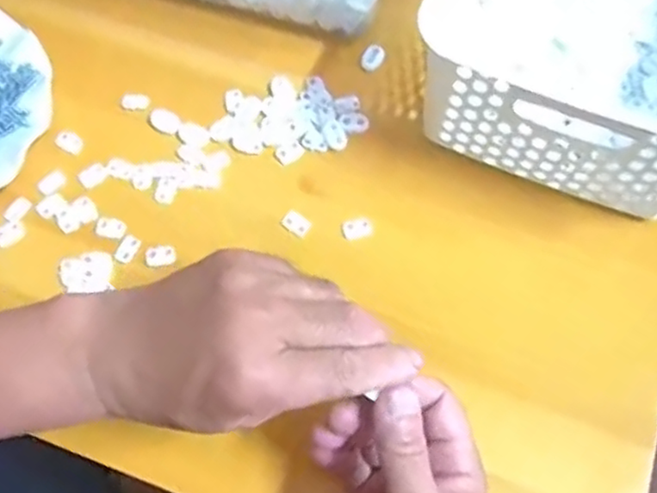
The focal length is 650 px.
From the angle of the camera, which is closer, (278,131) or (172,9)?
(278,131)

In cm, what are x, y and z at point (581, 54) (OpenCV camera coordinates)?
(18.8, -14.2, 48.9)

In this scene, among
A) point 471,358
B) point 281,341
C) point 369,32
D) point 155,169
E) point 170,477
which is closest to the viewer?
point 281,341

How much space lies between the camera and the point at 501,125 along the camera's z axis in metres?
0.406

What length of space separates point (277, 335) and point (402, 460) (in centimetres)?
8.4

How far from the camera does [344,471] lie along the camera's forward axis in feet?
1.153

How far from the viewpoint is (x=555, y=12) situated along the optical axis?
0.509 metres

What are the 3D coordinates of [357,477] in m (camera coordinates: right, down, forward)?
(0.016, 0.124, 0.350)

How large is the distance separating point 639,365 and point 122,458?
31.4 cm

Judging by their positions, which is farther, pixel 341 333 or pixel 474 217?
pixel 474 217

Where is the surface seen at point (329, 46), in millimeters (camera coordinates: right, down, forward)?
(1, -154, 506)

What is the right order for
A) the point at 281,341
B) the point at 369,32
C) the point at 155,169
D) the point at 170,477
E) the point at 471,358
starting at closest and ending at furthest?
the point at 281,341
the point at 170,477
the point at 471,358
the point at 155,169
the point at 369,32

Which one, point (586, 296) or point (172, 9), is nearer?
point (586, 296)

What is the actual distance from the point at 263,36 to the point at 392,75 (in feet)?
0.349

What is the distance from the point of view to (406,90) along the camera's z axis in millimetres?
489

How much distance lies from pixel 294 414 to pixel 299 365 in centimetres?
12.9

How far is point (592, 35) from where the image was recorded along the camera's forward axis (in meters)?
0.500

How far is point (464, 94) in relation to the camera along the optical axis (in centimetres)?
39.7

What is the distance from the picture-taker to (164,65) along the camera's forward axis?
50.0 centimetres

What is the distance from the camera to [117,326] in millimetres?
290

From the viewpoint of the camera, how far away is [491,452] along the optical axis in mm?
398

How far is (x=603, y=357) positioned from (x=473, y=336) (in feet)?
0.259

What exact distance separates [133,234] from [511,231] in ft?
0.833
